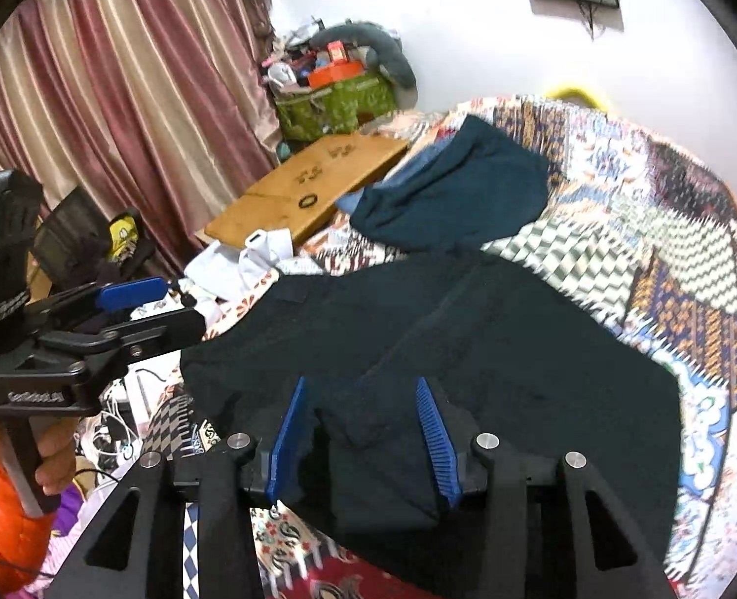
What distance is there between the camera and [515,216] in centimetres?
39.1

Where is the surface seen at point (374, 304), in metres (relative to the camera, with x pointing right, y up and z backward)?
(0.005, -0.004, -0.253)

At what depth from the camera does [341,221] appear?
628 mm

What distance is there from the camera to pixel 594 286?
0.24 m

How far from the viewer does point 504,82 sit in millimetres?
1083

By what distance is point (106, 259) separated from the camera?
36.92 inches

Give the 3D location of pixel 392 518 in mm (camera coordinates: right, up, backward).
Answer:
(11, -96, -110)

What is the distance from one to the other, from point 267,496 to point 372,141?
2.905 ft

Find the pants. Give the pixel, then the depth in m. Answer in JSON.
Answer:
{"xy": [493, 353], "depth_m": 0.187}

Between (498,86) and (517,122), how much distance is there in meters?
0.92

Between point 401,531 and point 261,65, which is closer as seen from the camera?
point 401,531

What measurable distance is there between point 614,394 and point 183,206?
5.550ft

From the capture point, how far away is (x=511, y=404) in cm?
15.6

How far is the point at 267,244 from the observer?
530 millimetres

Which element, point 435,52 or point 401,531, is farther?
point 435,52

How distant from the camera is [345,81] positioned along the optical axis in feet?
3.97

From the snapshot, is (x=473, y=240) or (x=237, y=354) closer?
(x=237, y=354)

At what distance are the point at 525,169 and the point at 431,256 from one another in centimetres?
31.7
